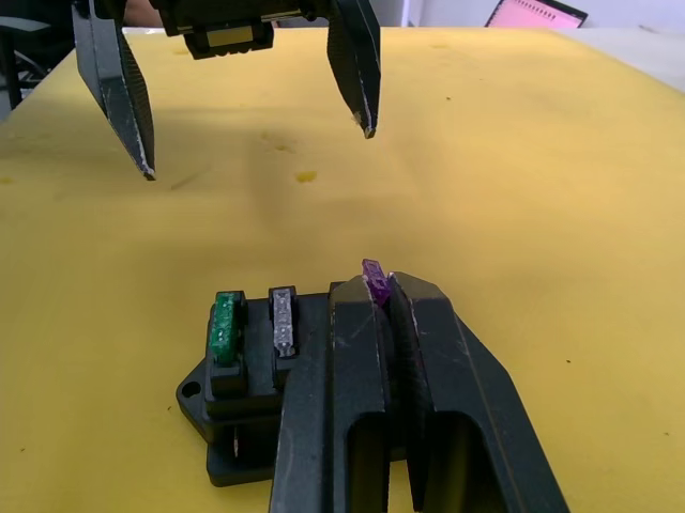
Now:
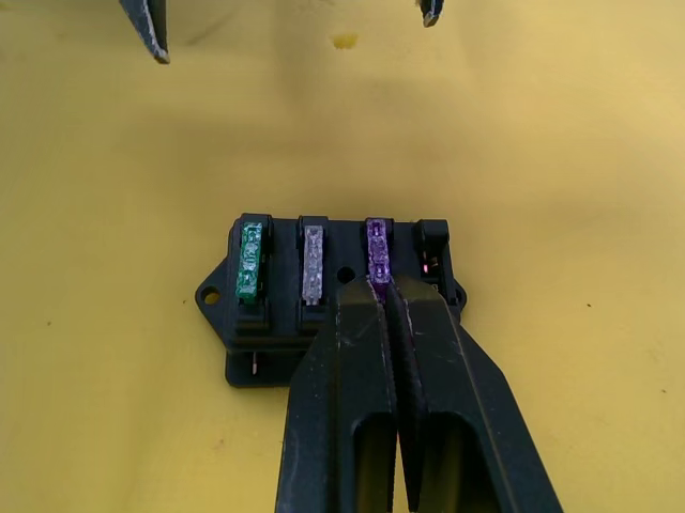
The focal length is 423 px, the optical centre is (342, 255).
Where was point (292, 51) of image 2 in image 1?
[262, 187]
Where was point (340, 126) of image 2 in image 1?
[309, 238]
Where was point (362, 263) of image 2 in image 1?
hidden
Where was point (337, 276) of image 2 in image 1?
hidden
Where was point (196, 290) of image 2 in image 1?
[177, 387]
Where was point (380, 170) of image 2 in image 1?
[348, 269]
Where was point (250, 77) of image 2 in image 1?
[227, 209]
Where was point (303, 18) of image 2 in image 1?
[269, 163]
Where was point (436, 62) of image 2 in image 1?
[385, 183]
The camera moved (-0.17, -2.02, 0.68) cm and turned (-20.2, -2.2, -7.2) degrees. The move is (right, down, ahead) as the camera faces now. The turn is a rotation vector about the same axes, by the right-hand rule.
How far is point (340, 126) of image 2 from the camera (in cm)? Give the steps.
In image 1: (309, 238)
Lens distortion: small
With the camera's turn undone = (309, 238) rotated by (20.2, 2.2, 7.2) degrees = (336, 77)
Parallax in y = 77 - 126 = -49 px
Pixels from centre = 77 - 255 = -178 px
Depth = (focal length × move down - pixels from centre × move ahead) / parallax = (423 × (-2.02) - (-178) × 0.68) / (-49) = (-854.46 - (-121.04)) / (-49) = -733.42 / (-49) = 15.0 cm
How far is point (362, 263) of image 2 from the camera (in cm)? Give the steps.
In image 1: hidden, so can't triangulate
Depth by eye ≈ 12.0 cm
